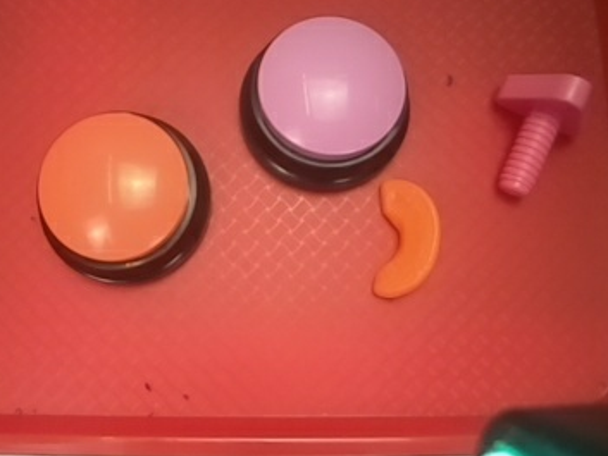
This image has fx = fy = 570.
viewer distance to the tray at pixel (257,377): 0.286m
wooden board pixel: not in frame
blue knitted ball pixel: not in this picture
